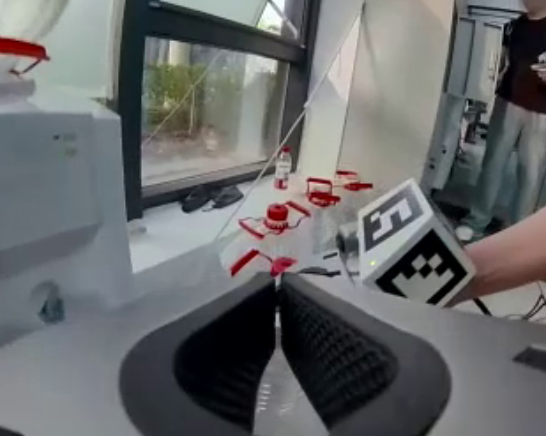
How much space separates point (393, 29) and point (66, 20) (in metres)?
1.284

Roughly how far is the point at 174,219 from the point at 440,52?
4.183ft

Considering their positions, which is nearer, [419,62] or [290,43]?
[419,62]

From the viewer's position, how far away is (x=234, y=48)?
933 mm

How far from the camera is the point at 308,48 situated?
1.207 metres

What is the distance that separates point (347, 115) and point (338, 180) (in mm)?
348

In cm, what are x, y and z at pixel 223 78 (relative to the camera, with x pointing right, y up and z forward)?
(-22.3, 60.4, 105.1)

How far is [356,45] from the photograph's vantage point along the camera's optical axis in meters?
1.081

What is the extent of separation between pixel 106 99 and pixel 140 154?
0.207 meters

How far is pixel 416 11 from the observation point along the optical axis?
0.853 m

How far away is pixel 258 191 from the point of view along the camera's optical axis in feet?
4.003

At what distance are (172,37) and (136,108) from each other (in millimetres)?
280

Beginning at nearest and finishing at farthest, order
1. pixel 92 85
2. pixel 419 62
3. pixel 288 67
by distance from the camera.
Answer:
pixel 92 85, pixel 419 62, pixel 288 67

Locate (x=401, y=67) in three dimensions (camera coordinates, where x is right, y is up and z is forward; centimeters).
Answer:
(59.2, 64.5, 99.8)

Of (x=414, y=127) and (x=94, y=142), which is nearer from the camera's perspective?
(x=94, y=142)

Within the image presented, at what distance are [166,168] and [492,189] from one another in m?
1.899

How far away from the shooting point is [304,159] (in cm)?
150.3

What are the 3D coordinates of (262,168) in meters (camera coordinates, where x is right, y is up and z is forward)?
(-0.056, 0.255, 1.386)

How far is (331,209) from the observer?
1016 mm

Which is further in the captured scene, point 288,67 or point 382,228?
point 288,67

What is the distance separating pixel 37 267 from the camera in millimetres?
194

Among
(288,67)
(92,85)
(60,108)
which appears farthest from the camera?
(288,67)

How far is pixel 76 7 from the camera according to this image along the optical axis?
1.636 ft
